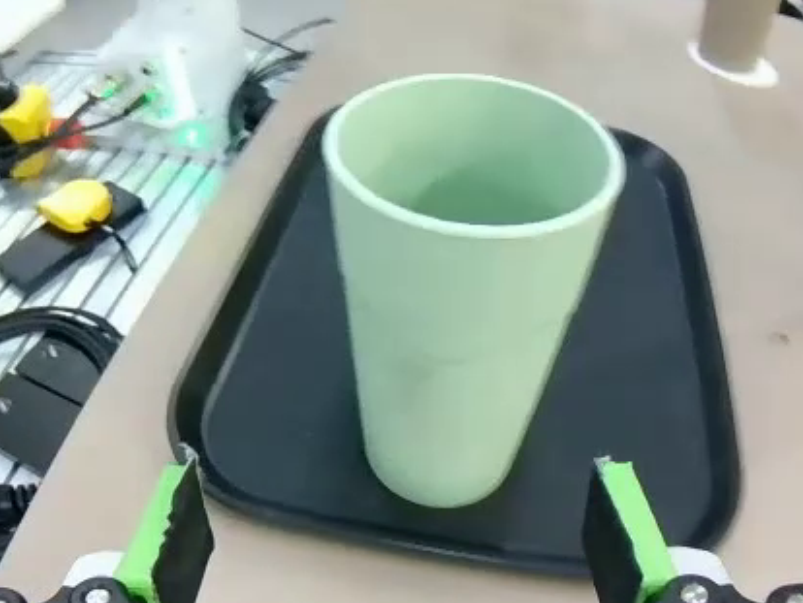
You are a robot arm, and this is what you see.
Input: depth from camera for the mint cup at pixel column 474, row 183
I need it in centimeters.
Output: 25.2 cm
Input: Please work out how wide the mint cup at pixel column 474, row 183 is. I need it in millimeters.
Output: 75 mm
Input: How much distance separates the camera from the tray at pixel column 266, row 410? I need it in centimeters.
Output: 32.4 cm
